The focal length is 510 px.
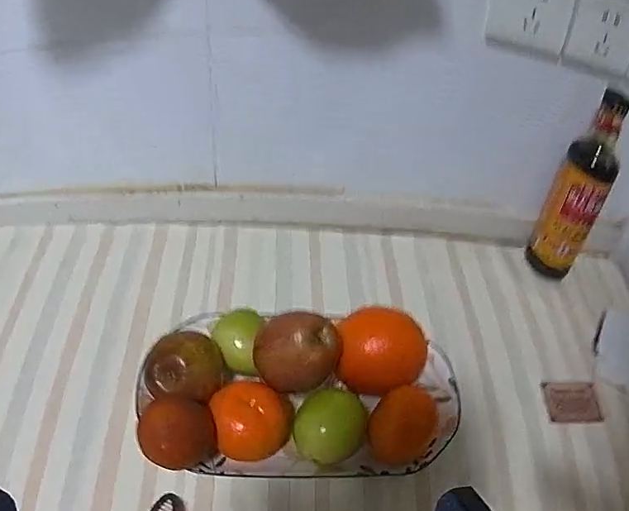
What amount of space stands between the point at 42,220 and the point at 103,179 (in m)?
0.10

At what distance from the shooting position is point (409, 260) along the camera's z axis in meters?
0.57

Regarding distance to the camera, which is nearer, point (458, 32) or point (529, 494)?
point (529, 494)

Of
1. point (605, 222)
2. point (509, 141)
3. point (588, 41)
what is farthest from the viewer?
point (605, 222)

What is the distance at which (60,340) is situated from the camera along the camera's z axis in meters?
0.44

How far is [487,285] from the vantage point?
0.56m

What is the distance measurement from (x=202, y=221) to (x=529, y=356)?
39.3 centimetres

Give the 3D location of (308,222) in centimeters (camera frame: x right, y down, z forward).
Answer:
(-0.6, -3.8, 59.2)

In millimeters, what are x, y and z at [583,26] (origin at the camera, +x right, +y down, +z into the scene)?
(280, -240, 429)

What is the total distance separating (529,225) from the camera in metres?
0.61

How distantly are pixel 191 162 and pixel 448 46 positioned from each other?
29.7 centimetres

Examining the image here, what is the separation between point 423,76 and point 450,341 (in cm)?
26.5

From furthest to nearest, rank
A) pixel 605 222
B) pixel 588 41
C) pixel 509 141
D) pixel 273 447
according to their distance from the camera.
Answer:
pixel 605 222, pixel 509 141, pixel 588 41, pixel 273 447

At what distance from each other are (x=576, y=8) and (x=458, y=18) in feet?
0.42

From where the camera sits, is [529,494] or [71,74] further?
[71,74]

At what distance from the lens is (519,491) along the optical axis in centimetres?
38.5

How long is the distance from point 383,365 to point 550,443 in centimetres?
19.9

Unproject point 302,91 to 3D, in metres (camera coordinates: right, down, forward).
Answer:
(-0.007, -0.164, 0.489)

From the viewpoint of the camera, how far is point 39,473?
344 millimetres

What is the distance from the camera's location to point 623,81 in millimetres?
470

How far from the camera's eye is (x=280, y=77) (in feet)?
1.56

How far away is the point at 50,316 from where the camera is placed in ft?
1.52

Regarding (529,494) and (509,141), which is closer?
(529,494)
